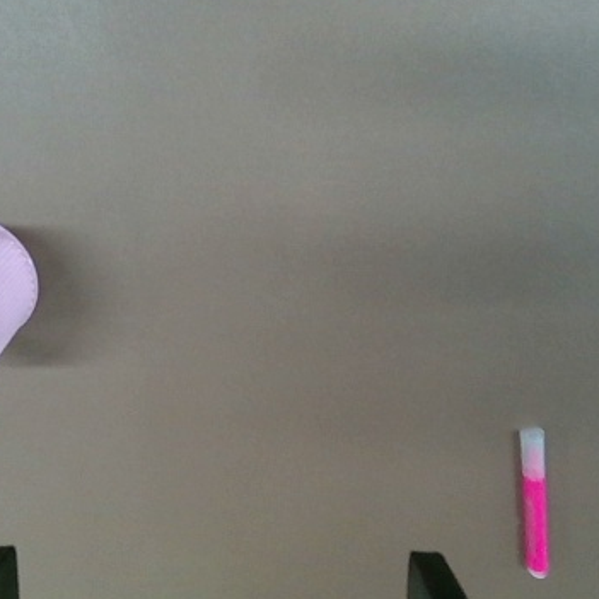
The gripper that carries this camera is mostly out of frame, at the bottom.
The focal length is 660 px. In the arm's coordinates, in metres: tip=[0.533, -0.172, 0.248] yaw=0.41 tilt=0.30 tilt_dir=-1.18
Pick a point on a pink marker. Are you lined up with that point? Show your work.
Pink marker: at (535, 500)
Spot straight below the gripper: (239, 282)
Offset right in the picture ~ 0.208 m
Offset up in the picture ~ -0.168 m
Picture right, in the arm's axes = (cos(yaw), sin(yaw)) = (cos(0.41), sin(0.41)) = (0.917, 0.399)
Picture up, in the arm's axes = (-sin(yaw), cos(yaw)) = (-0.399, 0.917)
Move = offset right * picture right + offset up * picture up = 0.208 * (0.917, 0.399) + (-0.168) * (-0.399, 0.917) = (0.258, -0.071) m
Goal = tip + move = (0.533, -0.172) + (0.258, -0.071) = (0.791, -0.243) m
Length of the move = sqrt(0.258**2 + (-0.071)**2) = 0.268 m
Lined up (within 0.02 m)? 0.268 >= 0.02, so no
